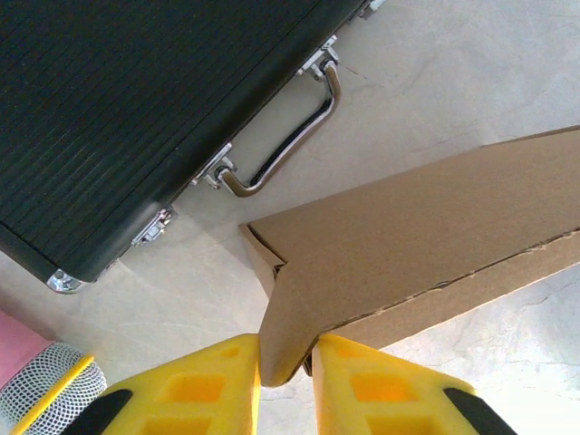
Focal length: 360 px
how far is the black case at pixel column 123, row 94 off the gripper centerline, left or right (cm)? left by 8 centimeters
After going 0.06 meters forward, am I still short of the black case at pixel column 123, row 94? yes
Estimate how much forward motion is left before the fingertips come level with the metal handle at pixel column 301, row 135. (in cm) 18 centimeters
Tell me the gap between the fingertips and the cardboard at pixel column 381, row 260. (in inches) 2 inches
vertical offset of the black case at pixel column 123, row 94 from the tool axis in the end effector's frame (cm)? up by 5 centimeters
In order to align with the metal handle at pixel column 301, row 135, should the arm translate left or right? right
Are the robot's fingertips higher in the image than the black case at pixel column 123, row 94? no
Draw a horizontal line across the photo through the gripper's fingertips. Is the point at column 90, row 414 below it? yes
